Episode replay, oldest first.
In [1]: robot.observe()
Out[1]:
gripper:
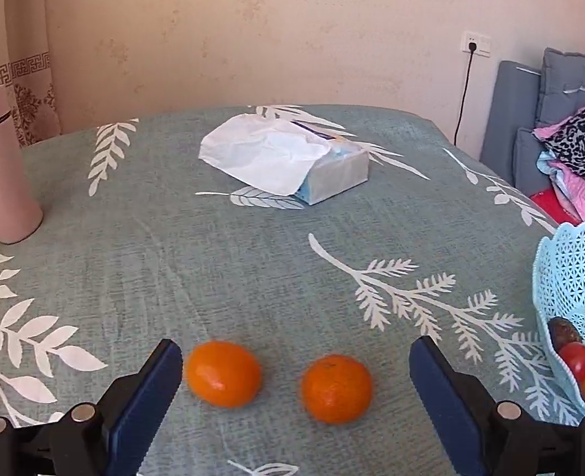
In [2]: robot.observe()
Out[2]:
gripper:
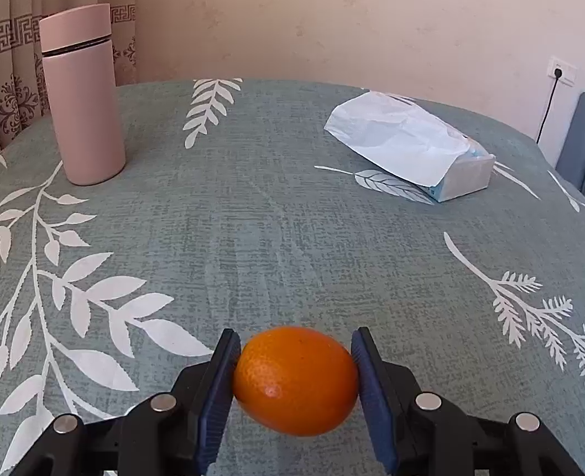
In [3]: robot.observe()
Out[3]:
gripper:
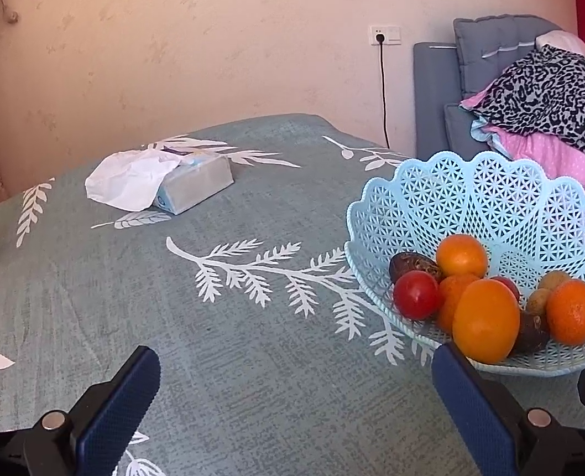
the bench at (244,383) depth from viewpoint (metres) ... 0.186
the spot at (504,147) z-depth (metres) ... 1.156
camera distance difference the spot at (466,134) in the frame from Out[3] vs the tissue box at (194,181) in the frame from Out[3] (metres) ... 0.927
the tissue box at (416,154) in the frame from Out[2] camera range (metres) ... 0.270
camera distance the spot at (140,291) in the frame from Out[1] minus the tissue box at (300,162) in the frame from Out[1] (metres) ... -0.068
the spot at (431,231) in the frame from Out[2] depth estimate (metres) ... 0.253
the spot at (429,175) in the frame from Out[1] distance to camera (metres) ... 0.407
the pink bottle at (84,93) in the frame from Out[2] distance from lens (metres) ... 0.224
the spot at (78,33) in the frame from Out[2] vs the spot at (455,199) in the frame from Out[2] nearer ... spot at (78,33) in the frame from Out[2]
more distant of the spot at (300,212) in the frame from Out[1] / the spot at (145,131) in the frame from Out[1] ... spot at (145,131) in the frame from Out[1]
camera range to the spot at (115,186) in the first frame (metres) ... 0.352
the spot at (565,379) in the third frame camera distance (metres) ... 0.142
